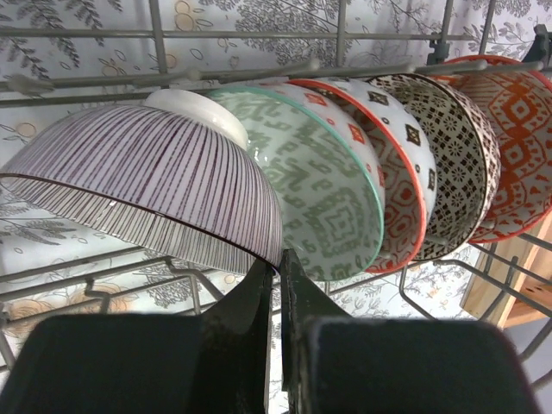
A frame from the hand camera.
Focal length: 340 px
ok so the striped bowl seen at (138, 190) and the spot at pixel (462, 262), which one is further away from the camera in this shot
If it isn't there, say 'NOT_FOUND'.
The spot at pixel (462, 262).
